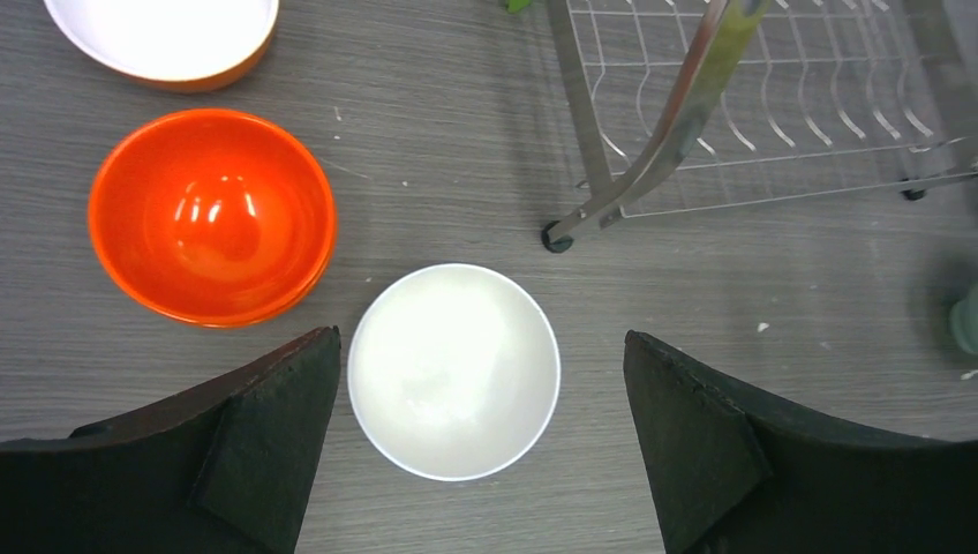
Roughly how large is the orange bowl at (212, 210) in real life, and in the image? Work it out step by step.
Real span ≈ 11.1 cm
Edges: (191, 323), (234, 110)
Apparent span = √((234 - 191)² + (323 - 110)²) = 217 px
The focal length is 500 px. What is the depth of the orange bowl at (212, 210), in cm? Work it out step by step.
Distance from the camera = focal length · real span / apparent span = 500 · 11.1 / 217 = 25.6 cm
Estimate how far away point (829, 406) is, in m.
0.408
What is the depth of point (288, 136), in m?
0.264
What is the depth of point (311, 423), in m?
0.125
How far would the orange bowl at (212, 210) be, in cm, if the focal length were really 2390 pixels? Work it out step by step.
Distance from the camera = focal length · real span / apparent span = 2390 · 11.1 / 217 = 122.3 cm
